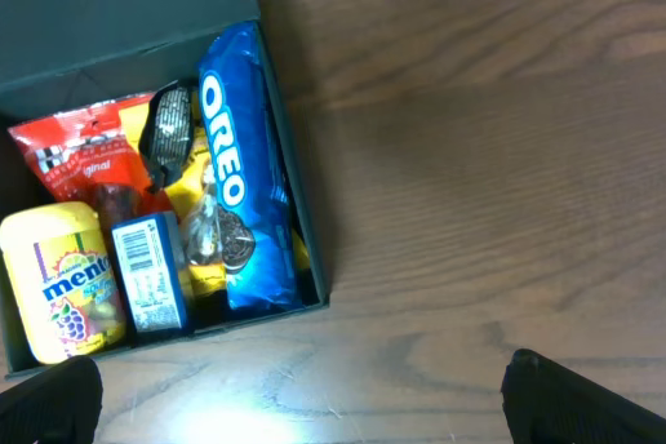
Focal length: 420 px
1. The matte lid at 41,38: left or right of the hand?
left
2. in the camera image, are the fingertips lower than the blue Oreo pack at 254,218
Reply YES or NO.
YES.
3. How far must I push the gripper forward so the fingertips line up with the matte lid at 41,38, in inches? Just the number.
8.9
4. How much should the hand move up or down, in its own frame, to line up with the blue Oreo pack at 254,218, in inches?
0.8 down
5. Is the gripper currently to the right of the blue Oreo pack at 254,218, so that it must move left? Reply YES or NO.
YES.
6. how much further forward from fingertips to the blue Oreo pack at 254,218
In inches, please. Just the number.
5.8
